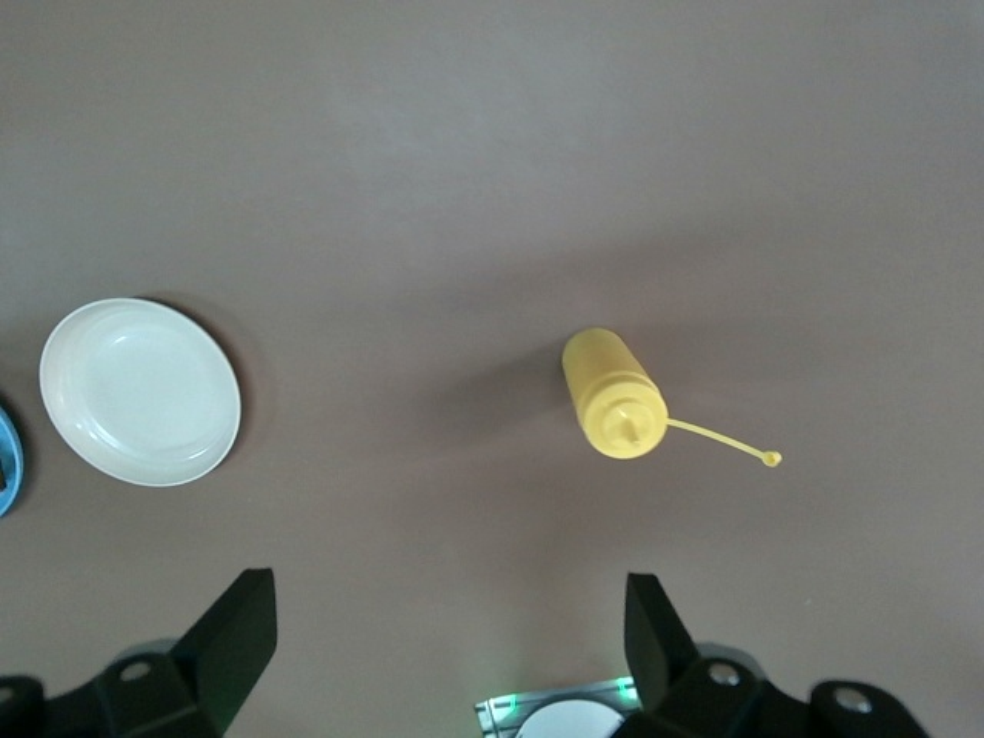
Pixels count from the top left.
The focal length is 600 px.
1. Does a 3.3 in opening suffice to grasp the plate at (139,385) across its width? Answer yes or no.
No
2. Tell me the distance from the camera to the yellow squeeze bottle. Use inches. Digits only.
16.3
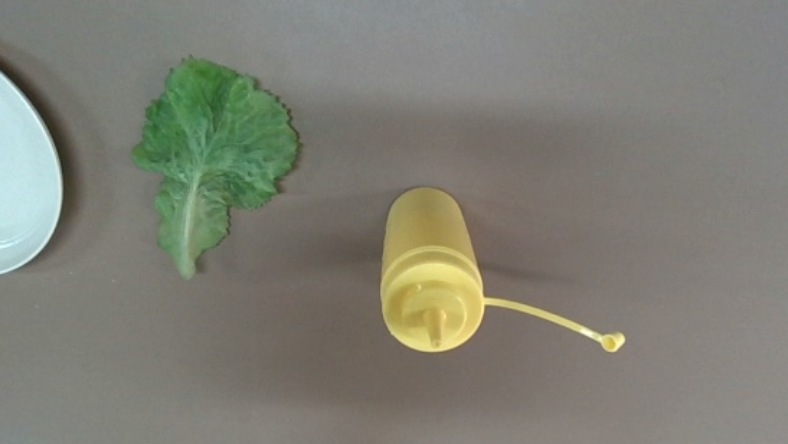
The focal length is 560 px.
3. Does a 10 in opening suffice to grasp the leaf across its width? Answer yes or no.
Yes
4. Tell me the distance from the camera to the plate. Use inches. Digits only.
18.2
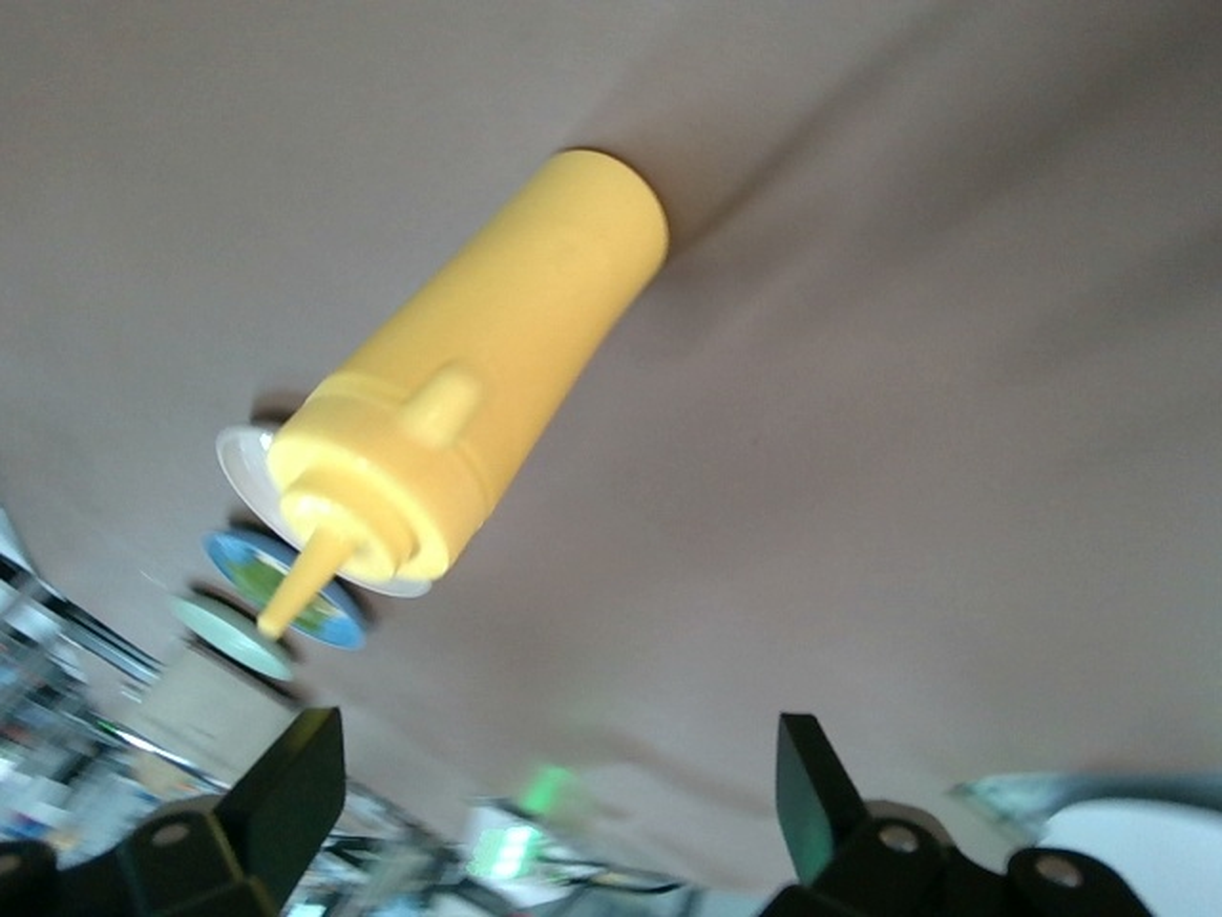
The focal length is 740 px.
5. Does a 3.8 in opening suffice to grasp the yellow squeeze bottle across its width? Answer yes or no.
Yes
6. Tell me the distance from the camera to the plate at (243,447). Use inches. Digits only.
22.5
